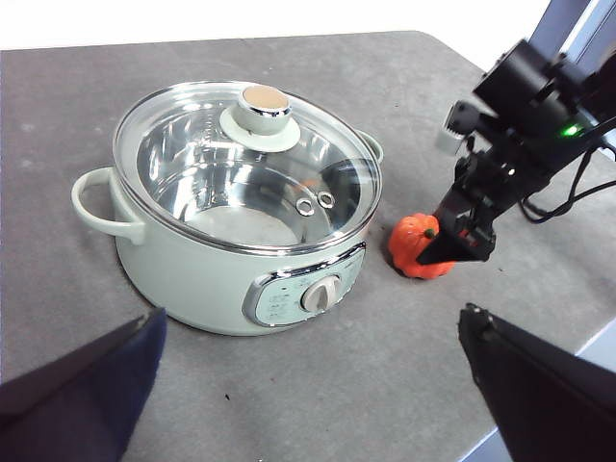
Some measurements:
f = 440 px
**To carry something from the lid over to the pumpkin, which direction in the camera image does the arm travel, left or right?**
right

**Cropping steadily from the left border, which object starts losing pixels first: the lid or the pumpkin?**
the lid

